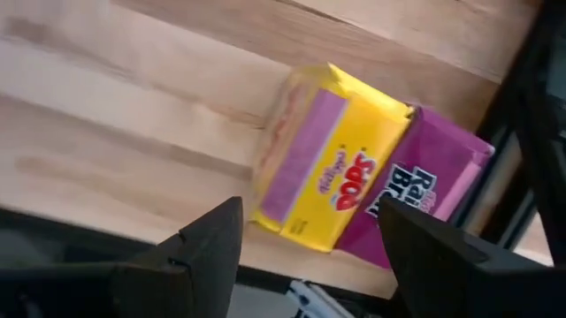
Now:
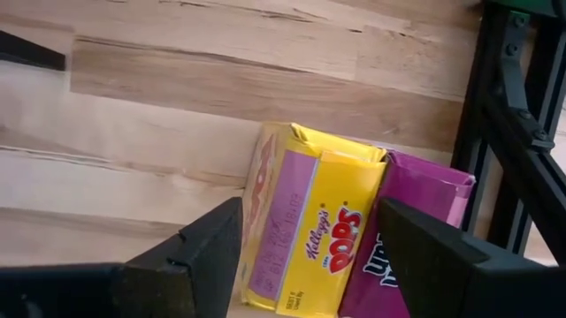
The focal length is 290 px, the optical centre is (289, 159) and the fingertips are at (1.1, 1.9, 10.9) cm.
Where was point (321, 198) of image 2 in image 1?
[343, 139]
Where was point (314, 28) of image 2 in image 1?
out of view
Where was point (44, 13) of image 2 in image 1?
out of view
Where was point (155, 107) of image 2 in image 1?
[189, 33]
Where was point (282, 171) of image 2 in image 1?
[311, 108]
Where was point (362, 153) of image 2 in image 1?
[390, 105]
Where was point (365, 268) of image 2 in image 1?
[368, 209]
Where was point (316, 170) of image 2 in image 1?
[343, 111]
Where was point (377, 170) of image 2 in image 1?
[401, 125]
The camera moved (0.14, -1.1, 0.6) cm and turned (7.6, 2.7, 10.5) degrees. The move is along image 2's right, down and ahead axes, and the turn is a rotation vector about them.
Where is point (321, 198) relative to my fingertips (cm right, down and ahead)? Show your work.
Match in image 1: (343, 139)
Lens distortion: small
Without the rotation = (343, 139) rotated by (-7.6, -2.7, -10.5) degrees = (328, 169)
Parallax in y = 169 - 198 = -29 px
Pixels from centre = 169 - 159 = 10 px
Depth = (focal length * move down - pixels from centre * move ahead) / parallax = (290 * (-1.1) - 10 * 0.6) / (-29) = (-319 - 6) / (-29) = -325 / (-29) = 11.2 cm
Right of the camera = (x - centre x) * depth / focal length = (321 - 289) * 11.2 / 290 = 1.2 cm
Down from the camera = (y - centre y) * depth / focal length = (198 - 159) * 11.2 / 290 = 1.5 cm
Offset = (right, down, depth) - fingertips = (1.2, 1.5, 11.2) - (1.1, 1.9, 10.9) = (0.1, -0.4, 0.3) cm
Would the fingertips close on that exact spot? yes
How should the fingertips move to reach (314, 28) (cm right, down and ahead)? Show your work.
Match in image 1: out of view, so can't triangulate
Depth by eye: about 21.9 cm
Right of the camera = (x - centre x) * depth / focal length = (314 - 289) * 21.9 / 290 = 1.9 cm
Down from the camera = (y - centre y) * depth / focal length = (28 - 159) * 21.9 / 290 = -9.9 cm
Offset = (right, down, depth) - fingertips = (1.9, -9.9, 21.9) - (1.1, 1.9, 10.9) = (0.8, -11.8, 11.0) cm
Would the fingertips close on that exact spot? no
